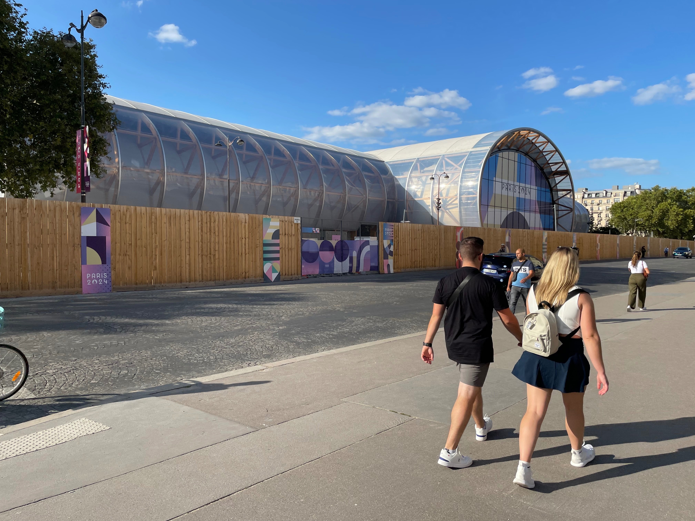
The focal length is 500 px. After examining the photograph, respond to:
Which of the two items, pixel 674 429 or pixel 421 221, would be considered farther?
pixel 421 221

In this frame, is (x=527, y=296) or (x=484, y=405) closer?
(x=527, y=296)

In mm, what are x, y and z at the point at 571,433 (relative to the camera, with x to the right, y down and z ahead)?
(1634, 1263, 3678)

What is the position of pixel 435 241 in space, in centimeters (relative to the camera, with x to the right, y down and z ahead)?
(549, -121, 3144)

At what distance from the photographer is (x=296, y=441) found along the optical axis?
4156mm

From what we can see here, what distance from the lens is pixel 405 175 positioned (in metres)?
48.4

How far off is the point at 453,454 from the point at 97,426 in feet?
10.3

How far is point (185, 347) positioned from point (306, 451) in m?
4.60

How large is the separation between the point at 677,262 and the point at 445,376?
52.1 m

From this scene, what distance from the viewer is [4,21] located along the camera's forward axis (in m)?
16.7

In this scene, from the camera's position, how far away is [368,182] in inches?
1743

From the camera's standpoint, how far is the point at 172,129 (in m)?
31.8

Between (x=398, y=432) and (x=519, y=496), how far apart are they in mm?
1276

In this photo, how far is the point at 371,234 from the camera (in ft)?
95.1

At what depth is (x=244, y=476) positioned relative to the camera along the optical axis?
3.52 metres

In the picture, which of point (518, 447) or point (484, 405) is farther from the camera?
point (484, 405)

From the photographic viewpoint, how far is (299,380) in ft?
19.7

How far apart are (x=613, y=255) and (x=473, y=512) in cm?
6380

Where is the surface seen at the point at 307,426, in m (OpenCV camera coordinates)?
(-0.36, 1.48, 4.50)

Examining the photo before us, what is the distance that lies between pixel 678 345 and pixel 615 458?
569 cm

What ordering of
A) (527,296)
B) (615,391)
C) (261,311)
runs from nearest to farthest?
(527,296)
(615,391)
(261,311)

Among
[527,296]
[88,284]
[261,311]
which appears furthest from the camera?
[88,284]

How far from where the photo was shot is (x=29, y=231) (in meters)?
15.1
